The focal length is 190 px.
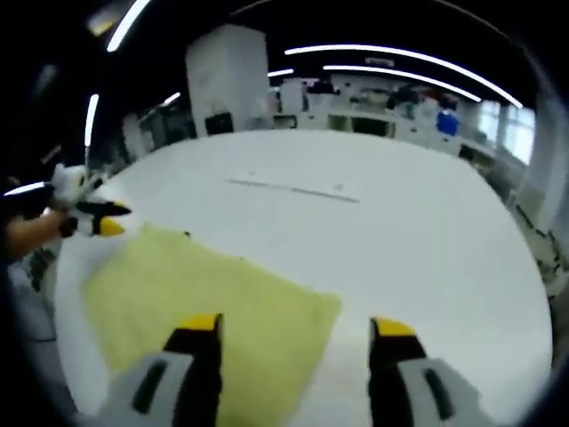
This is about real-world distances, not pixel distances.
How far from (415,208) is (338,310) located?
232 mm

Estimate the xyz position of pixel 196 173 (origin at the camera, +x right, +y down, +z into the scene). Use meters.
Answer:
(-0.287, -0.168, 0.488)

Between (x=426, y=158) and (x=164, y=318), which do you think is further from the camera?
(x=426, y=158)

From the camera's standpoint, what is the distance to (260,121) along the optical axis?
2670 mm

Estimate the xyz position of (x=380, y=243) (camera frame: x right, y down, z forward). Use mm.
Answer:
(111, 17, 214)

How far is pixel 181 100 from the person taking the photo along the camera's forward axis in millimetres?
3383

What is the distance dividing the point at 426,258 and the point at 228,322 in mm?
231

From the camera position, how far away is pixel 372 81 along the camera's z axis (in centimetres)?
398.5

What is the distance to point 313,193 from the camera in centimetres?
32.2

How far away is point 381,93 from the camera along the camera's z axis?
13.157 feet

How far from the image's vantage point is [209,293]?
172 millimetres

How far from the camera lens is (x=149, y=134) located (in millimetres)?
3750

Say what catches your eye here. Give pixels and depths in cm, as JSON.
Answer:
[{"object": "strip", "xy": [293, 189], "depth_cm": 34.1}, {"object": "garment", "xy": [205, 298], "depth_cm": 16.7}]

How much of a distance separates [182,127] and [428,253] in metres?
5.613

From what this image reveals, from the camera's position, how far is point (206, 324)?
8.7cm

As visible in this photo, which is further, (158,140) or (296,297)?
(158,140)

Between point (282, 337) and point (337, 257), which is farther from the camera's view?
point (337, 257)

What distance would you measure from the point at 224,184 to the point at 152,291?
28.4 centimetres
